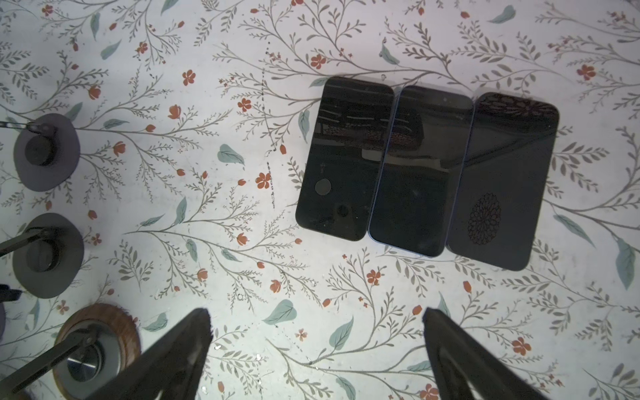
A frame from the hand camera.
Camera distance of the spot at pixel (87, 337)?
8.6 inches
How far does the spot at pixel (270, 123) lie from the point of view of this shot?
9.5 inches
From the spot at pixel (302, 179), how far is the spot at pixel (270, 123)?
2.6 inches
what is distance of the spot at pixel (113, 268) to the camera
9.6 inches
